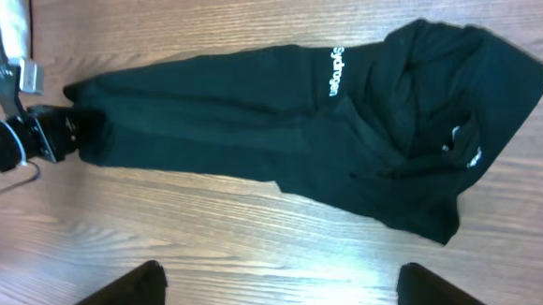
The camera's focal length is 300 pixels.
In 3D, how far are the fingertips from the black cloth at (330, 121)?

25 cm

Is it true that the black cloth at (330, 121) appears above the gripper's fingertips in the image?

yes

